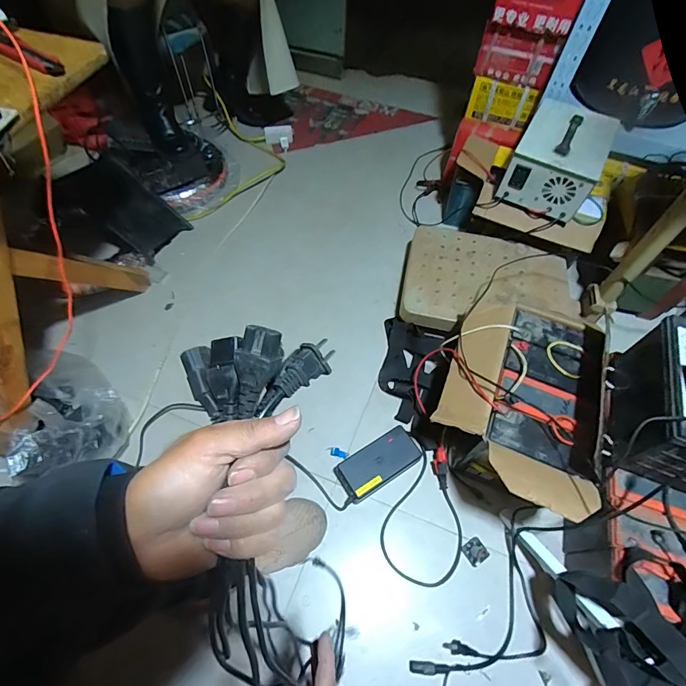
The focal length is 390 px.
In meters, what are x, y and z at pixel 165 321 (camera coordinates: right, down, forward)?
(-0.456, -0.056, 1.008)

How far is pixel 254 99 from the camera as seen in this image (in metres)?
1.364

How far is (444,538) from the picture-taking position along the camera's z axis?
30.31 inches

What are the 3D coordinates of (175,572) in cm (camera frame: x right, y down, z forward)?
(-10.7, 14.7, 25.2)

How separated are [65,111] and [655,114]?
1678 millimetres

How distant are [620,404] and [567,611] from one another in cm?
36.4

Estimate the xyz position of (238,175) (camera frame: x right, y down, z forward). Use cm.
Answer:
(-33.8, -54.2, 127.6)

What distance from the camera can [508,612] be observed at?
703mm

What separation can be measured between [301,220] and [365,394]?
1.983 feet

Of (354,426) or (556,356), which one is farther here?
(354,426)

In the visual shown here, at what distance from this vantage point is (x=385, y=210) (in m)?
1.253

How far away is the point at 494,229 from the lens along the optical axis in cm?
107.9

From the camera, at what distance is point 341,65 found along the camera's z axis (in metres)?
1.604

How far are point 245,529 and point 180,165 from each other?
113.4 cm

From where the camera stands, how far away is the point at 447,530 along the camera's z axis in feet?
2.549

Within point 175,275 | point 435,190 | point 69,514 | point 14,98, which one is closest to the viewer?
point 69,514

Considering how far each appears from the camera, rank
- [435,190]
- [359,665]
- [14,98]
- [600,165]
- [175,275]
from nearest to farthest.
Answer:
[14,98] → [359,665] → [600,165] → [175,275] → [435,190]

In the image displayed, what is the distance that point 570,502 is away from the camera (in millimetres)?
581

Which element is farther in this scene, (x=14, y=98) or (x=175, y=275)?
(x=175, y=275)

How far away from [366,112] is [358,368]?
43.34 inches

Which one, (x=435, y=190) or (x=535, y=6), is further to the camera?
(x=435, y=190)

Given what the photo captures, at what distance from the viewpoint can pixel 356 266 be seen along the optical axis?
1.119 metres

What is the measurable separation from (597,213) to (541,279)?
0.211 m
